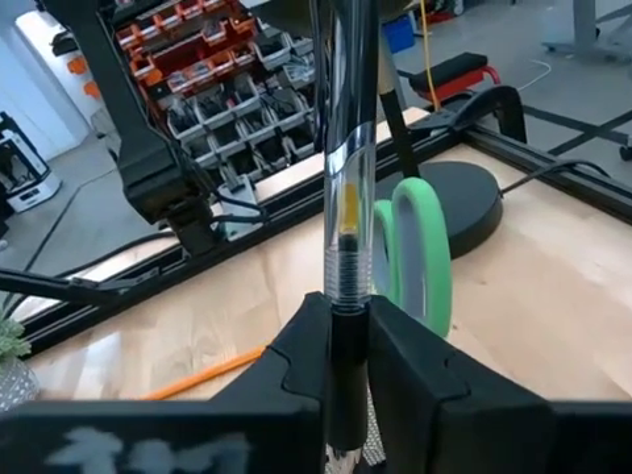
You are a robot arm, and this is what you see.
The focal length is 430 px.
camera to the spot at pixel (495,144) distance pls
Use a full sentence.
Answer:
From the viewpoint of this photo, the spot at pixel (495,144) is 494 mm away.
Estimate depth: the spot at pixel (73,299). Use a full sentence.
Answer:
The spot at pixel (73,299) lies at roughly 520 mm from the camera.
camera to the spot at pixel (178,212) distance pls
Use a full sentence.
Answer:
The distance from the camera to the spot at pixel (178,212) is 515 mm.
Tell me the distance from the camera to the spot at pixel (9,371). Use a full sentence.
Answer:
The distance between the lens and the spot at pixel (9,371) is 427 mm.
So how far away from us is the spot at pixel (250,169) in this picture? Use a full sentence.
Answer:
The distance between the camera and the spot at pixel (250,169) comes out to 2195 mm.
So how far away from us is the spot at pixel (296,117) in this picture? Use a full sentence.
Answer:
The spot at pixel (296,117) sits 2123 mm from the camera.
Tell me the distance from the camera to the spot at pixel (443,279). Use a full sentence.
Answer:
The spot at pixel (443,279) lies at roughly 162 mm from the camera.
